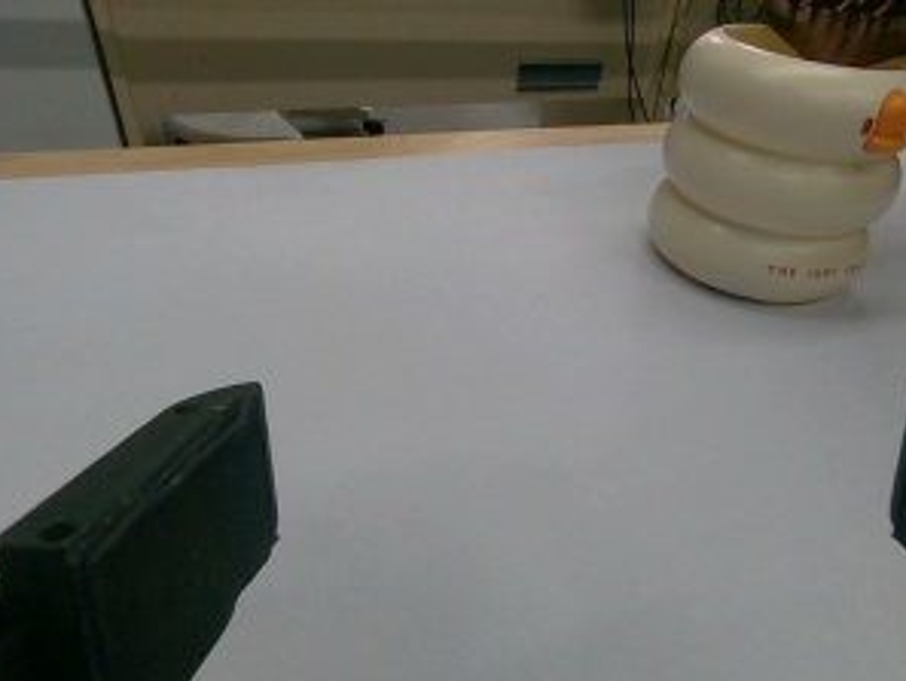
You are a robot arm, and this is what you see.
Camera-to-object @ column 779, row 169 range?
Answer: about 25.8 cm
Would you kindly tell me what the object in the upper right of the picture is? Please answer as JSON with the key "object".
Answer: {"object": "cream container shaped like stacked rings"}
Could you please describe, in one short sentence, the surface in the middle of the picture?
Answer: It is a flat, plain, pale grey or white tabletop with a light wood-coloured edge at the back.
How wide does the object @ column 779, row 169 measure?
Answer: about 9.9 cm
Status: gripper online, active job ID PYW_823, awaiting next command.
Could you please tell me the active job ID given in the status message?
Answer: It is PYW_823.
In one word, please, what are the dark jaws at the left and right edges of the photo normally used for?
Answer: Gripping
